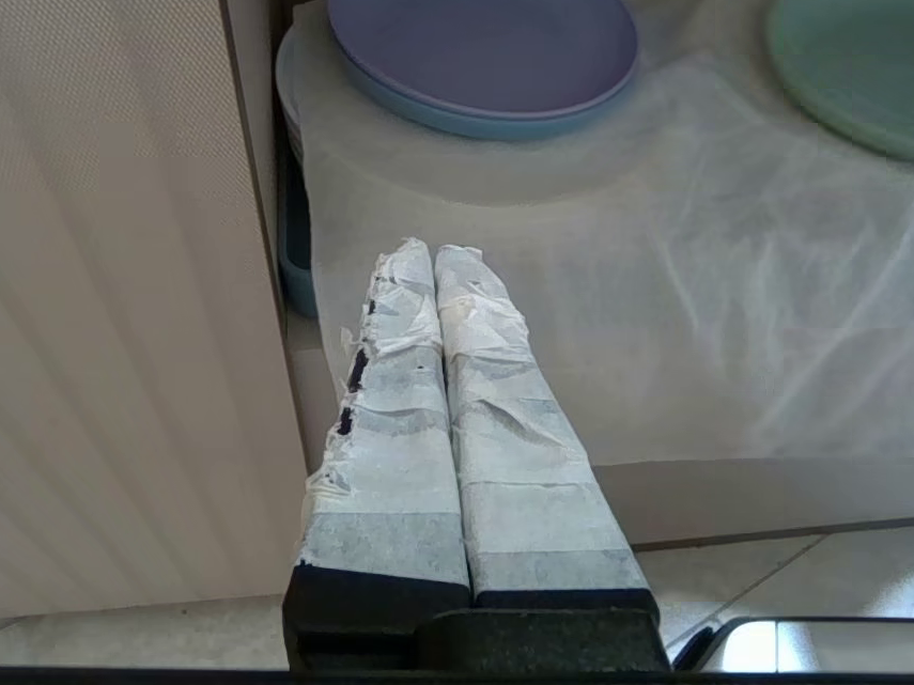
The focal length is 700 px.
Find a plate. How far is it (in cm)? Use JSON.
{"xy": [480, 22], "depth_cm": 46.0}
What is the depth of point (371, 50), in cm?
41.9
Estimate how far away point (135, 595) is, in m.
0.669
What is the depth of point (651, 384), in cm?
41.3
